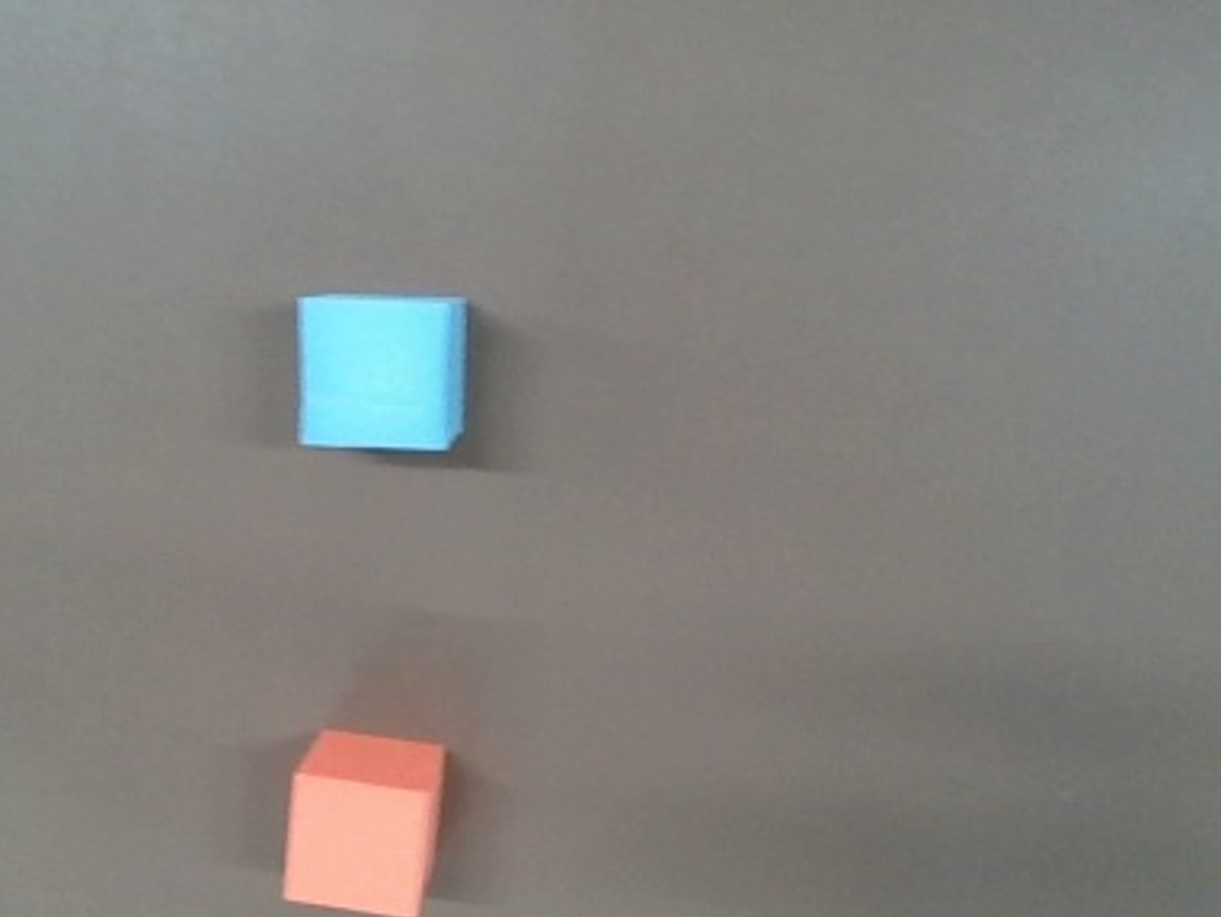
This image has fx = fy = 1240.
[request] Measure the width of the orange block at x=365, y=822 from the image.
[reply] 2.7 in
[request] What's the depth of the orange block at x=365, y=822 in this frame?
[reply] 21.9 in
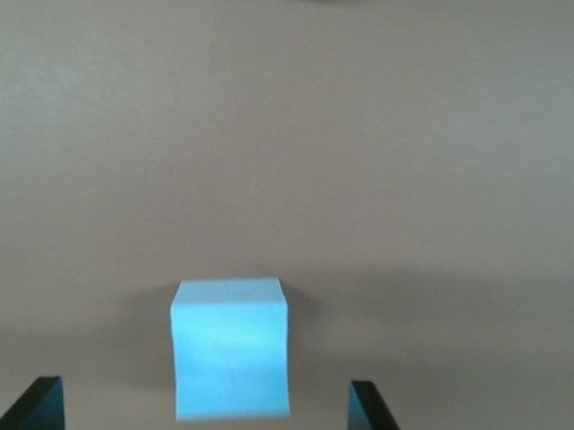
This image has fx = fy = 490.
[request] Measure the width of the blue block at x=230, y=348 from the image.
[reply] 2.3 in
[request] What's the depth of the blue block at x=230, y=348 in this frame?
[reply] 9.9 in
